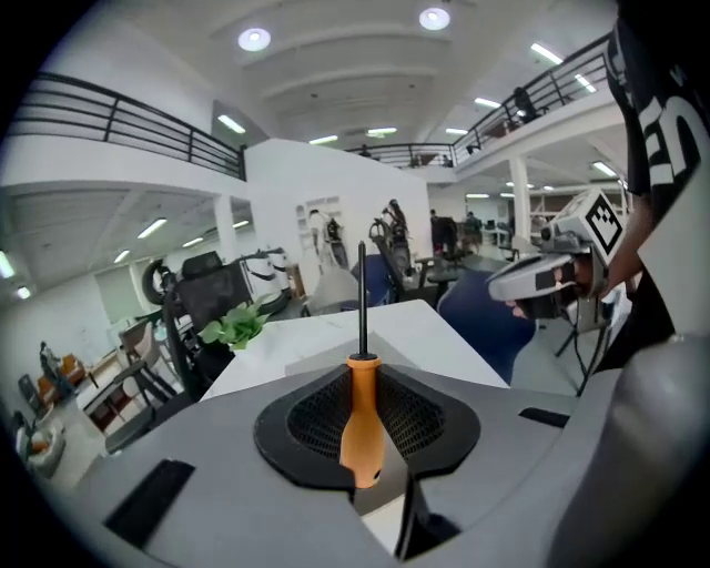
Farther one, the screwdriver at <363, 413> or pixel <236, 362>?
Pixel <236, 362>

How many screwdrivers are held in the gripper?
One screwdriver.

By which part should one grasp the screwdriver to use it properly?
By its handle.

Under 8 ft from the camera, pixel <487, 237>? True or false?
False

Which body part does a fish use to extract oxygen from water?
Its gills.

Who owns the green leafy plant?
The photo cannot show who owns the plant.

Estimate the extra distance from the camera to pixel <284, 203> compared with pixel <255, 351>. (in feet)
9 ft

